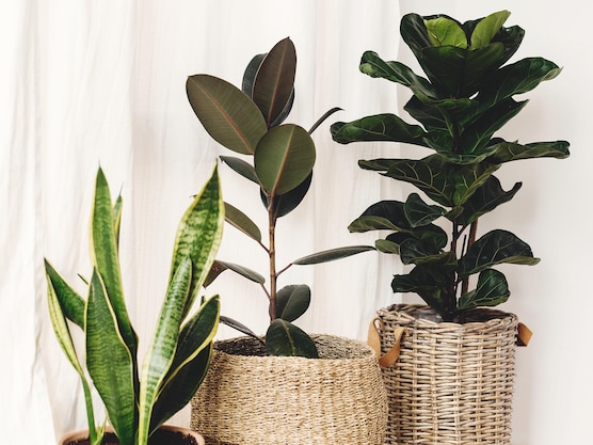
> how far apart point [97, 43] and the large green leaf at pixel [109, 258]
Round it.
0.6m
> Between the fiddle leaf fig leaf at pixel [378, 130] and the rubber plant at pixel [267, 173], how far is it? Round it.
0.4m
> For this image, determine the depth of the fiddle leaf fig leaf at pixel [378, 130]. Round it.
2.7m
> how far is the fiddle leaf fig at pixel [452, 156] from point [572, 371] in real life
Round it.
0.9m
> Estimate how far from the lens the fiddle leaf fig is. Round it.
2.6m
